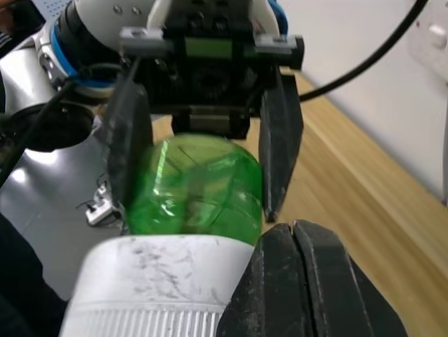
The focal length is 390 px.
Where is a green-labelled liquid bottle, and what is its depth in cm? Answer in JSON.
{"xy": [198, 182], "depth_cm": 13.0}
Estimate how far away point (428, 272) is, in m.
0.400
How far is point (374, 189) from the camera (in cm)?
48.8
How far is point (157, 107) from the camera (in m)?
0.177
